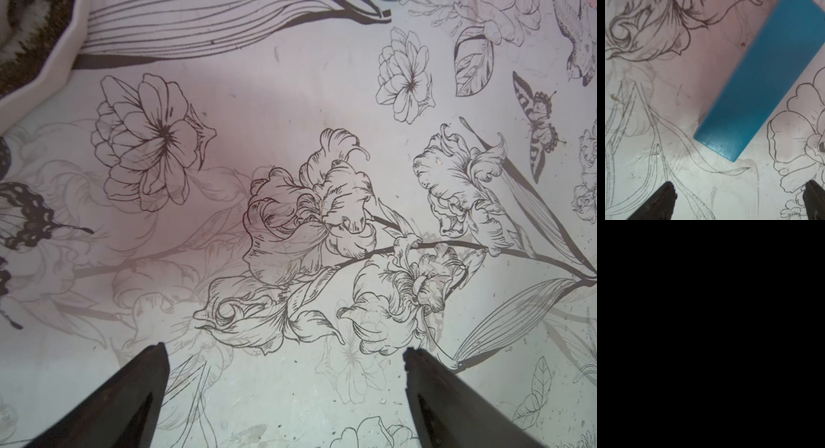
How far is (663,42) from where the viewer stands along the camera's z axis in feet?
0.320

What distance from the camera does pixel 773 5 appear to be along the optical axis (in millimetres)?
82

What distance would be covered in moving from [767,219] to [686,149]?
0.089 m

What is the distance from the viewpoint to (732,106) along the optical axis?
0.088 m

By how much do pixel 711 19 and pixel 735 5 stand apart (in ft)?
0.051

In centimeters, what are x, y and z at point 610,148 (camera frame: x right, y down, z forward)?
(-7.2, 2.5, 12.6)

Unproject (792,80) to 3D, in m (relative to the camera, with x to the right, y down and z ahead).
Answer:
(0.042, -0.015, 0.079)

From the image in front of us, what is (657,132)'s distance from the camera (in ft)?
0.386

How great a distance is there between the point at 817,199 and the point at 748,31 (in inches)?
3.69

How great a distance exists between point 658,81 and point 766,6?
0.256 feet

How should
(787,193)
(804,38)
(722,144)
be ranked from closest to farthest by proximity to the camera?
1. (804,38)
2. (722,144)
3. (787,193)

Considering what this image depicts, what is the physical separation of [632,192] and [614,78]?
0.083 m

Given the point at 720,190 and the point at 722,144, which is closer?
the point at 722,144

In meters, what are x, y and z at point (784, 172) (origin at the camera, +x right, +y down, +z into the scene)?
(0.054, 0.044, 0.114)

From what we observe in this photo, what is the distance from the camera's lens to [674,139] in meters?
0.118

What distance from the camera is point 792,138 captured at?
0.345 feet

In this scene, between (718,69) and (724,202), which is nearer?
(718,69)

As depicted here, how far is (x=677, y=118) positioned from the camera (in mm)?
113

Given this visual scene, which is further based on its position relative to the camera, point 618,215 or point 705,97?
point 618,215

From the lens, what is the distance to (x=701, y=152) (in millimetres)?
118

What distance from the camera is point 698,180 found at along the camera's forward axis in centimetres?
12.6

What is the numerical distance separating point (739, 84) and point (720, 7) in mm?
42

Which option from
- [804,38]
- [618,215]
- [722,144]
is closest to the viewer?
[804,38]
